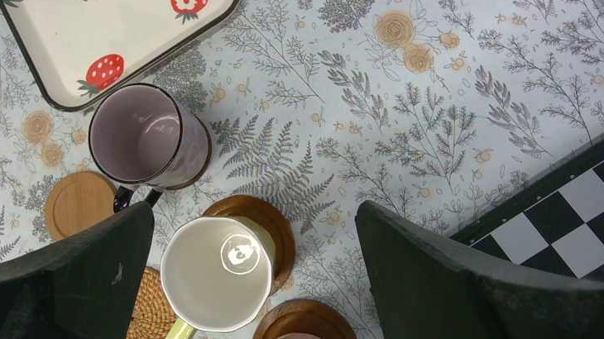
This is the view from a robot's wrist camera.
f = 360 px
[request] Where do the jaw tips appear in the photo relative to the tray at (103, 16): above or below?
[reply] below
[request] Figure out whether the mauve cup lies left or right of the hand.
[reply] left
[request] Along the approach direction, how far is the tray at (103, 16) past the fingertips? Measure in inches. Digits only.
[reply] 13.1
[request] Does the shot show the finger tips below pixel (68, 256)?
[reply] no
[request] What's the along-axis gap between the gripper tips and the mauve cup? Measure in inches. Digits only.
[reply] 7.8
